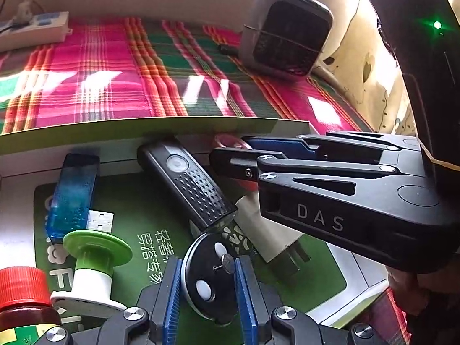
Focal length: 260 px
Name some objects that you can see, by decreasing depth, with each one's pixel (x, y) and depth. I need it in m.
- black remote control: [204, 202], 0.137 m
- blue USB flash drive: [69, 208], 0.119 m
- green white plastic stamp: [96, 253], 0.102 m

